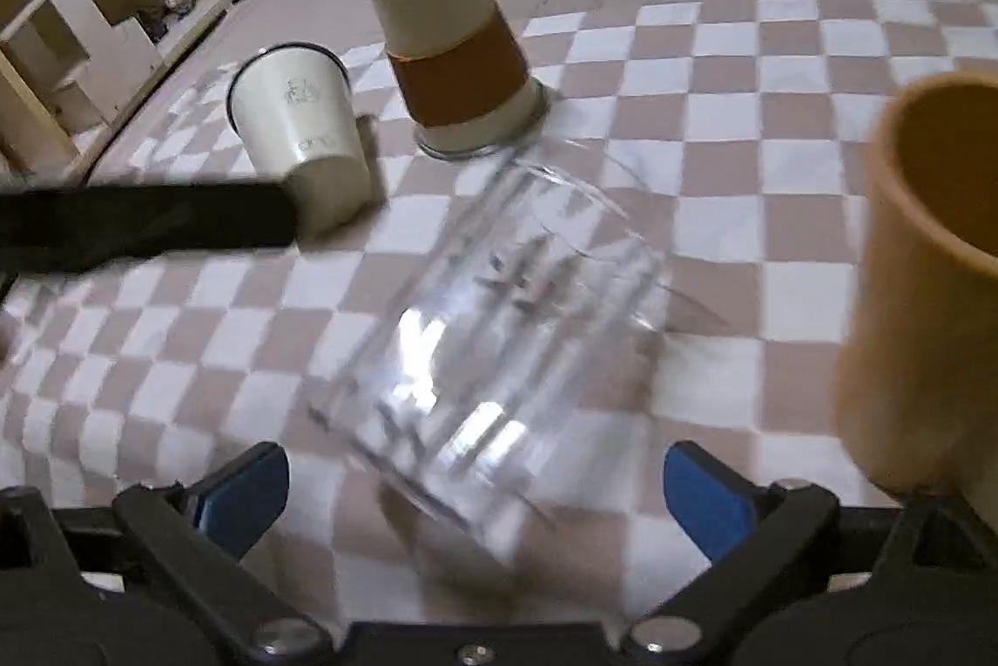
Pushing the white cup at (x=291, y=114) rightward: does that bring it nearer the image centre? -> Yes.
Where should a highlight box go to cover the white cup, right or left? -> Left.
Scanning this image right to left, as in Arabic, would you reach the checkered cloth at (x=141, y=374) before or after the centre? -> After.
